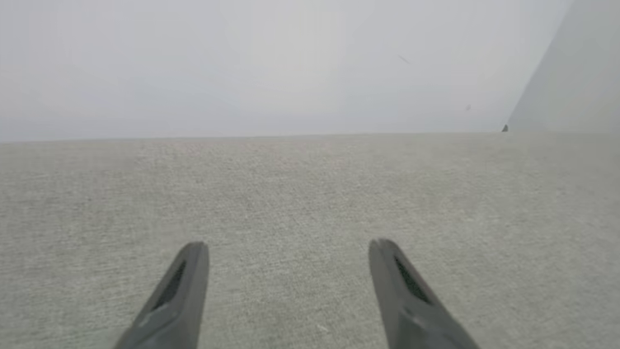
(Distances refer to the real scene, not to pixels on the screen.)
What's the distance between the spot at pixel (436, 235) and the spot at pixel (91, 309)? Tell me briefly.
Close to 7 inches.

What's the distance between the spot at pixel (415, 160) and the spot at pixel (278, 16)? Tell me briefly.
Close to 9 inches.

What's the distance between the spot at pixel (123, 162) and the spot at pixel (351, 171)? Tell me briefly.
Close to 6 inches.

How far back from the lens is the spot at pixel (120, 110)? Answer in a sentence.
I'd estimate 17 inches.

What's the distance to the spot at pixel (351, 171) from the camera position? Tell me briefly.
11 inches.

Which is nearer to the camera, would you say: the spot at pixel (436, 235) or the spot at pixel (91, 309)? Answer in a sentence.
The spot at pixel (91, 309) sits closer.

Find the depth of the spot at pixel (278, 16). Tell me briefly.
Approximately 18 inches.

